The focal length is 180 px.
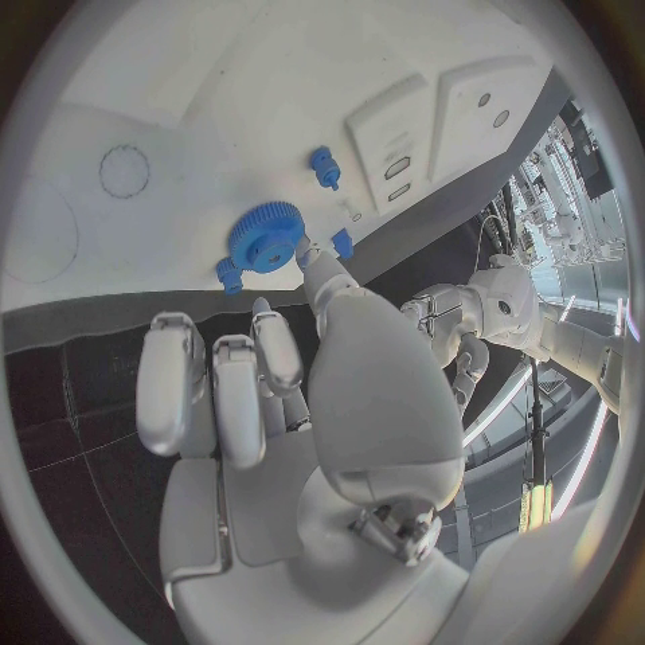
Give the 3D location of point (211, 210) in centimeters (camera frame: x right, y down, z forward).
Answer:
(-6.0, -5.1, 8.6)

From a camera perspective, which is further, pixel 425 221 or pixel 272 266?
pixel 425 221

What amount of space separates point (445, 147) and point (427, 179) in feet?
0.15

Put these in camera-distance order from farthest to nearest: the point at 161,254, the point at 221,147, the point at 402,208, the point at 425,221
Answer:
the point at 425,221 → the point at 402,208 → the point at 161,254 → the point at 221,147

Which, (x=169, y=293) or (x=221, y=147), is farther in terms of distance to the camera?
(x=169, y=293)

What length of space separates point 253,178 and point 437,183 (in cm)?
21.3

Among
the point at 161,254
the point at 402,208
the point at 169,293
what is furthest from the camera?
the point at 402,208

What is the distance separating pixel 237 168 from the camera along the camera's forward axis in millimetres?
73

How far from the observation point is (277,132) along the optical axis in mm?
66

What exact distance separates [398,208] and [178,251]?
0.23 meters

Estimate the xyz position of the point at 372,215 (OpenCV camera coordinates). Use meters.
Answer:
(0.066, -0.099, 0.192)

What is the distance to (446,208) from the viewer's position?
0.877ft

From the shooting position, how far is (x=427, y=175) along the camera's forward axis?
139 mm

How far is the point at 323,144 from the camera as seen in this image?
0.08 meters

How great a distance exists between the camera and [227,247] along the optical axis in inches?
4.85

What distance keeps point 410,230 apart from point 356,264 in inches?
4.65

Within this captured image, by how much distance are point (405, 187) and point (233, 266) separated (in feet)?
0.54

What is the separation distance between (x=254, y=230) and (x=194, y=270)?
0.06 m

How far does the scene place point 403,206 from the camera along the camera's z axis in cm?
18.3

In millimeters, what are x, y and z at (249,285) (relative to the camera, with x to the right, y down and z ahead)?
(-79, -34, 201)

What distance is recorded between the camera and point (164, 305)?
0.13m

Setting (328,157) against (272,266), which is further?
(272,266)

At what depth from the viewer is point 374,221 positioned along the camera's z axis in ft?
0.67
